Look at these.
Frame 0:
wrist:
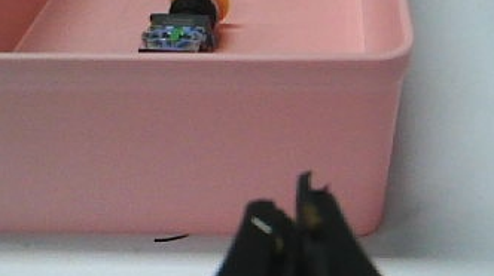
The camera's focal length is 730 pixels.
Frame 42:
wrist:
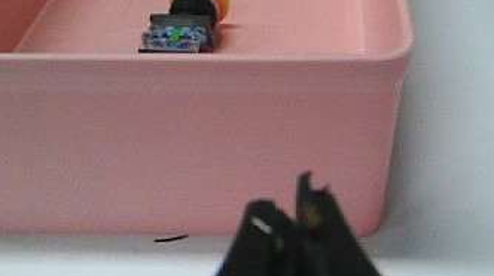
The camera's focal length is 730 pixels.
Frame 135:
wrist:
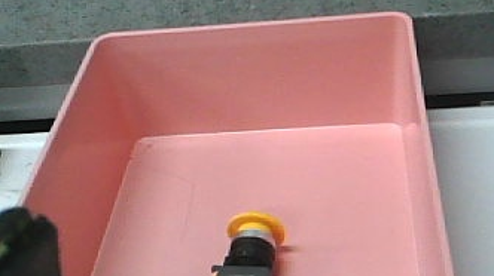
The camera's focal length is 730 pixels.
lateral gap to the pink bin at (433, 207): Right: 7.5 cm.
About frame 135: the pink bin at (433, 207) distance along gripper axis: 23.0 cm.
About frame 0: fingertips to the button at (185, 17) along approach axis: 30.5 cm.
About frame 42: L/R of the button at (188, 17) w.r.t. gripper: Left.
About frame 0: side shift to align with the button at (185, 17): Left: 6.0 cm.
